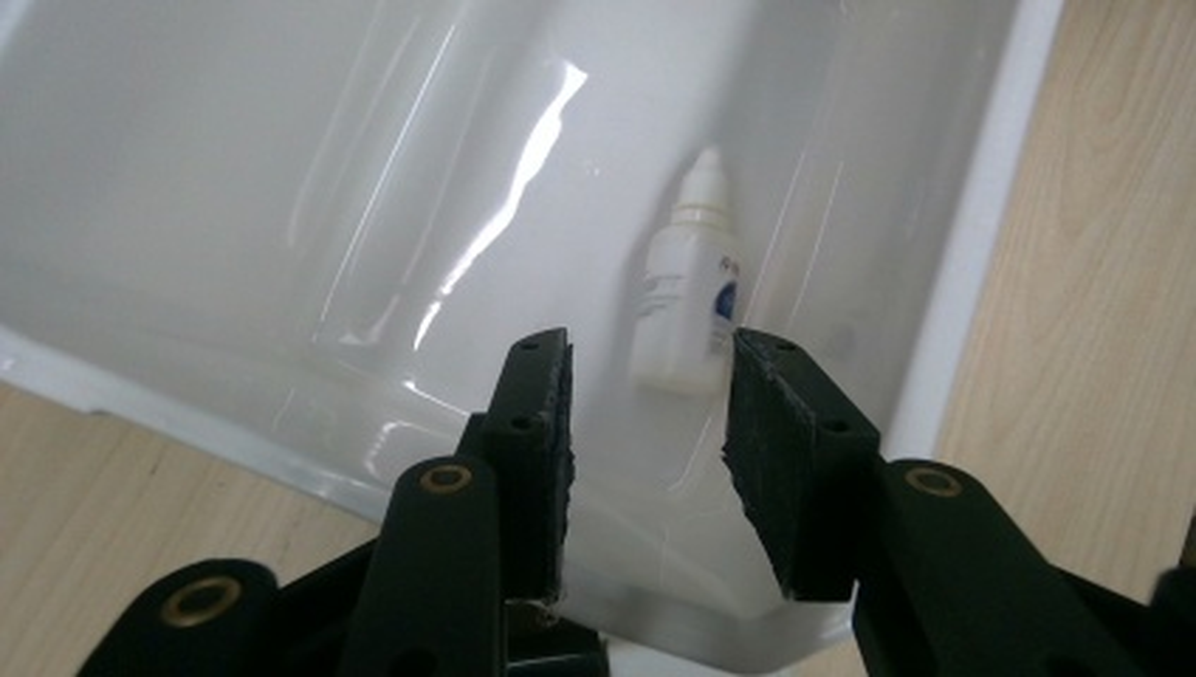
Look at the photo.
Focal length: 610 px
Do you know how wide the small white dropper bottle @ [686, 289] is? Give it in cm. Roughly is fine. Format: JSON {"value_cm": 3}
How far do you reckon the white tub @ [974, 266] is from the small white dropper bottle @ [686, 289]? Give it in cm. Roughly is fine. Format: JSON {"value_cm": 12}
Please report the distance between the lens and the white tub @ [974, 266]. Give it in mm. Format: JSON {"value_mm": 98}
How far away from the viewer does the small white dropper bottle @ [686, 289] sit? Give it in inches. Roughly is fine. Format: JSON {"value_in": 8}
